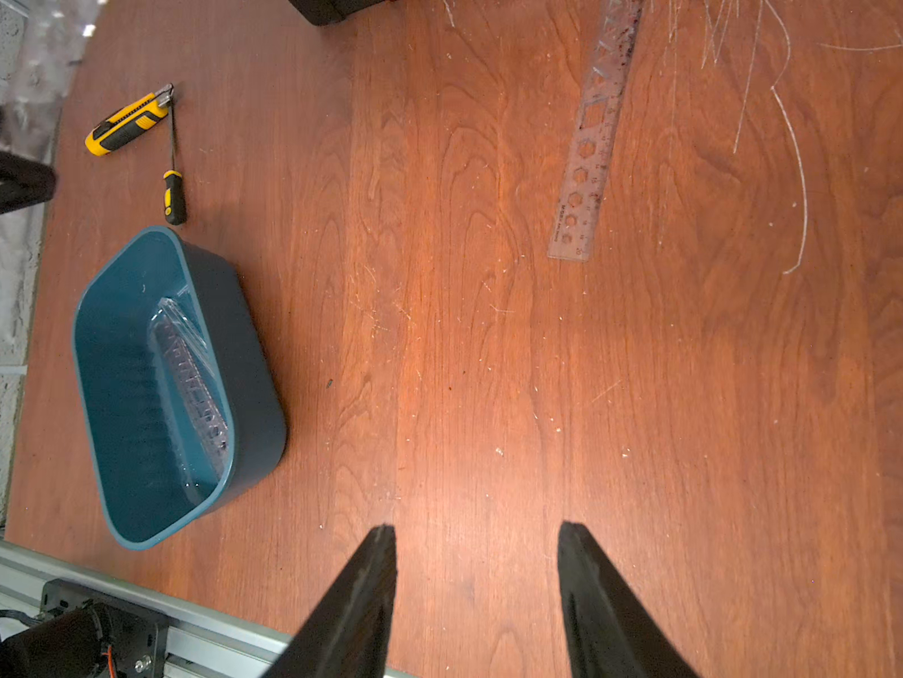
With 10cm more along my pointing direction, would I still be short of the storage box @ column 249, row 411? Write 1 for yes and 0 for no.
1
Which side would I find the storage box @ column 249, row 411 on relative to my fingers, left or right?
Left
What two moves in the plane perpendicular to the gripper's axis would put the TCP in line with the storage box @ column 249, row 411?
Left by 19.2cm, then down by 9.9cm
